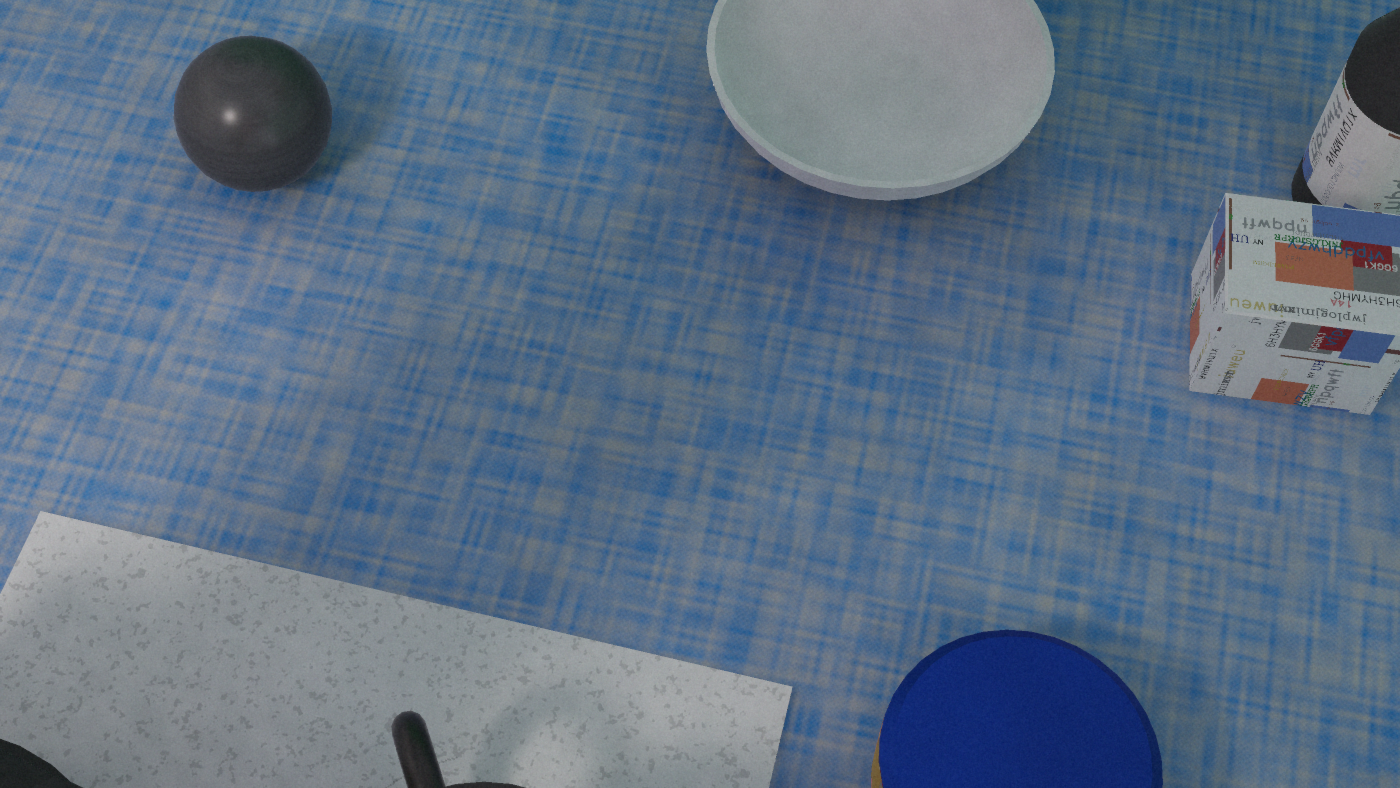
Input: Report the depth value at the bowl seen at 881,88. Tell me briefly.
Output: Roughly 73.1 centimeters from the viewpoint.
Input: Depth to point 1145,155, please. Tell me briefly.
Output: Roughly 72.1 centimeters from the viewpoint.
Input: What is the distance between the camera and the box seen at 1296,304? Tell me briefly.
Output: About 62.4 centimeters.
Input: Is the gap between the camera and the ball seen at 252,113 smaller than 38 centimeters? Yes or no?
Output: no
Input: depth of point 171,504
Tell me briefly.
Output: About 63.6 centimeters.
